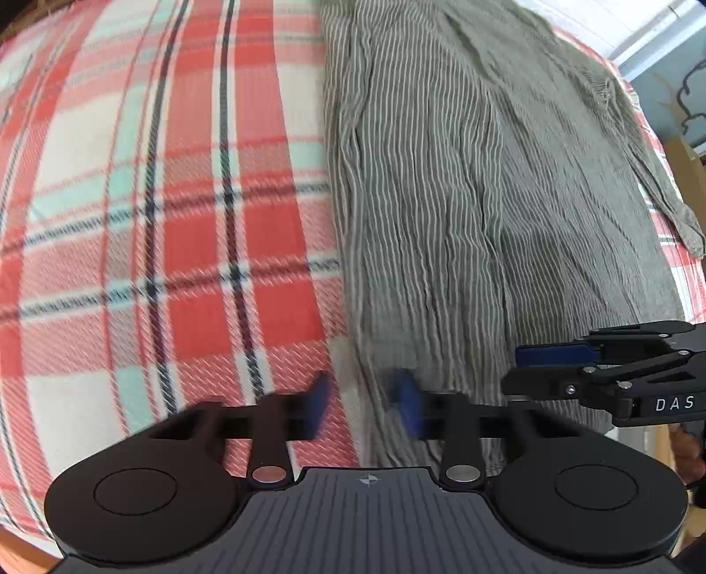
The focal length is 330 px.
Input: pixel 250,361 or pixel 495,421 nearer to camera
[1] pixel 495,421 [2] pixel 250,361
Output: [1]
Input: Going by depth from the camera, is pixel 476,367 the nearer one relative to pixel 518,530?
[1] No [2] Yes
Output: [1]
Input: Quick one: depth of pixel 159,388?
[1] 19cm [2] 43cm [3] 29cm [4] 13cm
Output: [4]
